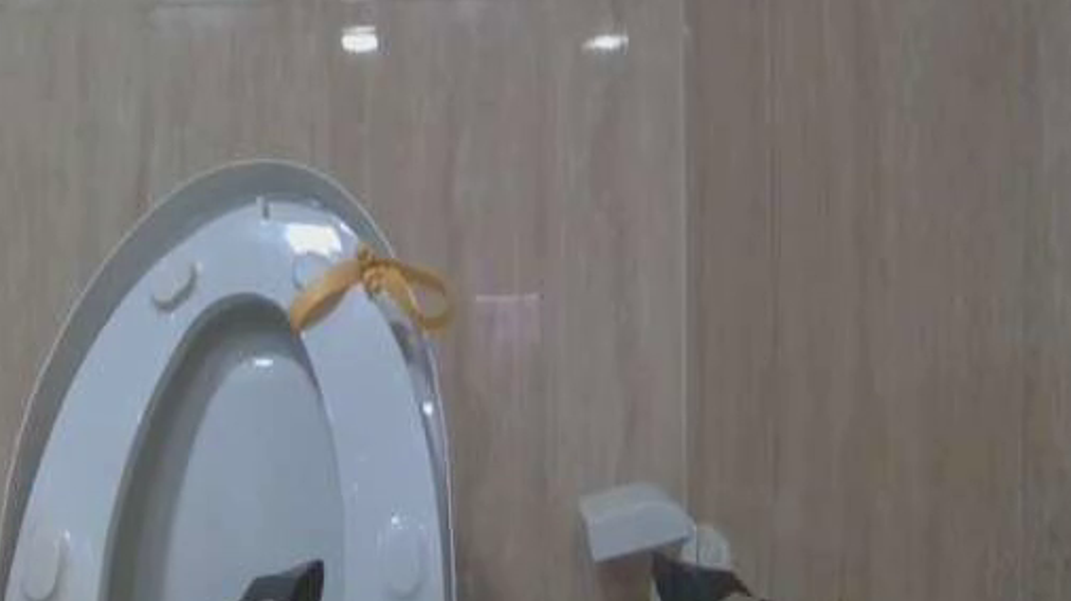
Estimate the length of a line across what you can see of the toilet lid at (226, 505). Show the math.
Physical size ≈ 38.8 cm
Endpoints: (5, 505), (447, 505)
Size in pixels = 447 − 5 = 442 px
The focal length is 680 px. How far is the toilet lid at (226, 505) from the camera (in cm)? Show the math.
Depth = focal length × physical size ÷ size in pixels = 680 × 38.8 ÷ 442 = 59.7 cm
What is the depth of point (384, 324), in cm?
60.9
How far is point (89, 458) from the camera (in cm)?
59.4
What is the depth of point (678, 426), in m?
0.904
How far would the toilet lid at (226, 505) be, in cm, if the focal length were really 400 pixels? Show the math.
Depth = focal length × physical size ÷ size in pixels = 400 × 38.8 ÷ 442 = 35.1 cm
